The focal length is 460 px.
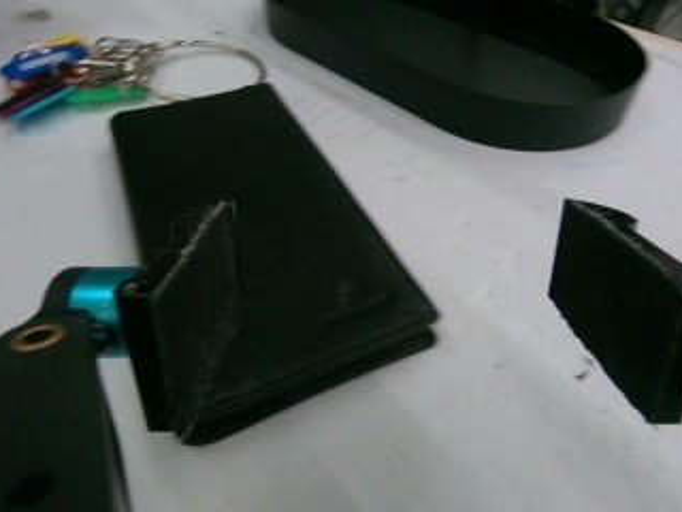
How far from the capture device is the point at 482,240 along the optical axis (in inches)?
8.29

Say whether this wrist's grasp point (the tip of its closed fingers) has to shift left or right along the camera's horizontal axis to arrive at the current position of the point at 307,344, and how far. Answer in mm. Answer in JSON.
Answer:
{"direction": "left", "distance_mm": 24}

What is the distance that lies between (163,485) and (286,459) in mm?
38

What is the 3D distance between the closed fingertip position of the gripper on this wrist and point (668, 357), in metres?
0.06

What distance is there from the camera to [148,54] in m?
0.31

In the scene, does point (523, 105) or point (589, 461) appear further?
point (523, 105)

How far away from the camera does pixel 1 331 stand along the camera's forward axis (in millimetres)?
180

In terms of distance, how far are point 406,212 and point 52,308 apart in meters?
0.17

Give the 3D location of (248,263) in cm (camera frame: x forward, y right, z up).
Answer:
(18.0, -3.5, -0.3)

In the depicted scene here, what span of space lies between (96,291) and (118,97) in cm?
24.8

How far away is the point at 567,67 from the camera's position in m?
0.33

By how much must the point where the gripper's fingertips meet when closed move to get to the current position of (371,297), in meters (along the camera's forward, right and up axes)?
(0.056, -0.002, -0.009)

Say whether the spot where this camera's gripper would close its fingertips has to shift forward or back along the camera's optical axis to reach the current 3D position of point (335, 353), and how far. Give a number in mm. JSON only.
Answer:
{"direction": "forward", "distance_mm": 43}

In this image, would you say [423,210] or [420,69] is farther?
[420,69]

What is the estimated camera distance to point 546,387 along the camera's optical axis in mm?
161

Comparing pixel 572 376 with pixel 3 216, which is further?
pixel 3 216

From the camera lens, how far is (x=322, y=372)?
0.15 meters

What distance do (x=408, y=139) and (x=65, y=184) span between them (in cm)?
18.3

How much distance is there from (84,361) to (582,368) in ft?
0.53

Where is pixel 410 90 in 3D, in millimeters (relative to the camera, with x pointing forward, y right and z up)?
(272, 41, 98)

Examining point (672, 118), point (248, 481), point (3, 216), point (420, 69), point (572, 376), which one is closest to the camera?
point (248, 481)

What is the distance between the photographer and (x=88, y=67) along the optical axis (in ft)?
0.97

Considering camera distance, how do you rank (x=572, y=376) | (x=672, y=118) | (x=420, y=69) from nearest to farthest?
(x=572, y=376) < (x=420, y=69) < (x=672, y=118)

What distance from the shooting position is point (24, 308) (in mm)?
188

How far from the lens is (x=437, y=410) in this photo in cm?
15.7

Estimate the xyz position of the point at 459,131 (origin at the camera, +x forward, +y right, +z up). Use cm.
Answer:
(26.3, 6.8, 7.2)

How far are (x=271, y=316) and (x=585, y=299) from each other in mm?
103
